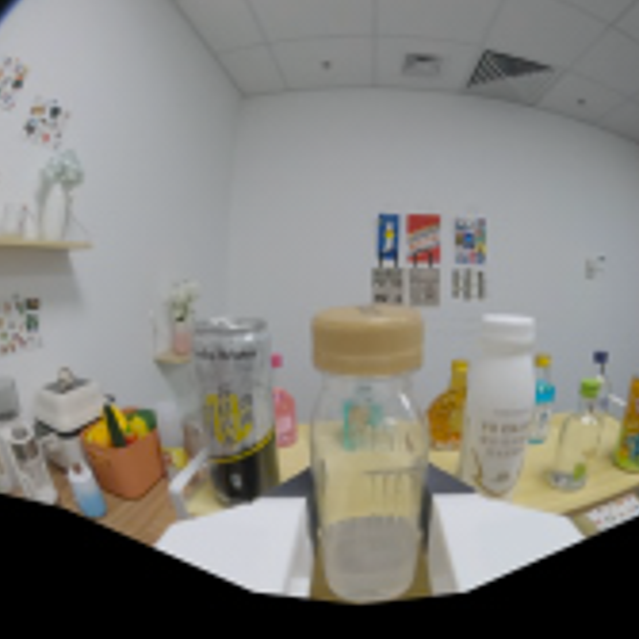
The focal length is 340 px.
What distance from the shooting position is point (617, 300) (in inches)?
68.25

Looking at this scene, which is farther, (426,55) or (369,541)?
(426,55)

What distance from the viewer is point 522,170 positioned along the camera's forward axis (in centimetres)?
176.2

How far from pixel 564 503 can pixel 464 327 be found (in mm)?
1894

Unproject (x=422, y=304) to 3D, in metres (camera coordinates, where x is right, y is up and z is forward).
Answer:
(0.623, 0.090, 1.959)

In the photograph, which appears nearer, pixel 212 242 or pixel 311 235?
pixel 212 242

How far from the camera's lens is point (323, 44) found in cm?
138.1

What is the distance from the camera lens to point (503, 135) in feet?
5.748

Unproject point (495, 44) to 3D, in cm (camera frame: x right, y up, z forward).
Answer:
(89.9, 150.4, 113.2)

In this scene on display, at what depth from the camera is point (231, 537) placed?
7.2cm

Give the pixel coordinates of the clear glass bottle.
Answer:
[369, 487]

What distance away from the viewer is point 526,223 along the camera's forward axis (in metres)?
1.802

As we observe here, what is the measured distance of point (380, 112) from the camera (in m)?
1.863

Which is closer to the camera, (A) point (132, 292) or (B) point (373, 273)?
(A) point (132, 292)

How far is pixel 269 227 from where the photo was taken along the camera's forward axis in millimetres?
2044

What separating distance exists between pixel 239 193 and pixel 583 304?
2.485 meters

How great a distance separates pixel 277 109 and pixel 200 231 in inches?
41.06

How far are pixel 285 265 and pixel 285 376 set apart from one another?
704 millimetres
